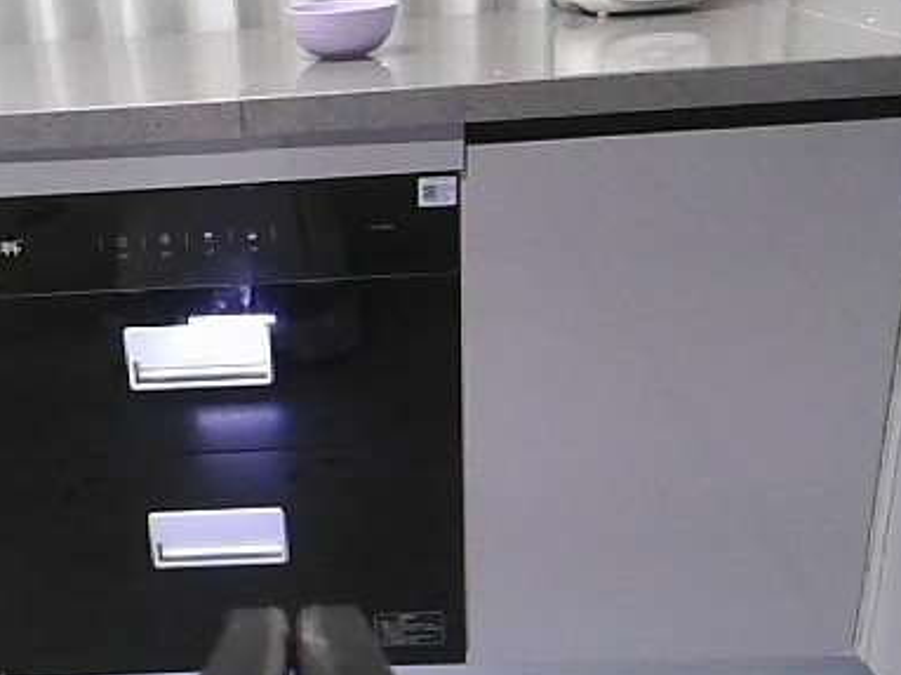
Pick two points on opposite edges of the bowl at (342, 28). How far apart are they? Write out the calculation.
Real size ≈ 11.6 cm
Opposite edges: (290, 28), (391, 28)
Size in pixels = 391 − 290 = 101 px
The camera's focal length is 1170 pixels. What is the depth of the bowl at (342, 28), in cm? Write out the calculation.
Depth = focal length × real size / size in pixels = 1170 × 11.6 / 101 = 134.4 cm
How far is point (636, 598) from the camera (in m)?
1.41
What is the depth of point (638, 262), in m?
1.23
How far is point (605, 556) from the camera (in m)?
1.38
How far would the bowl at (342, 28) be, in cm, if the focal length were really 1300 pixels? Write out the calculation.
Depth = focal length × real size / size in pixels = 1300 × 11.6 / 101 = 149.3 cm
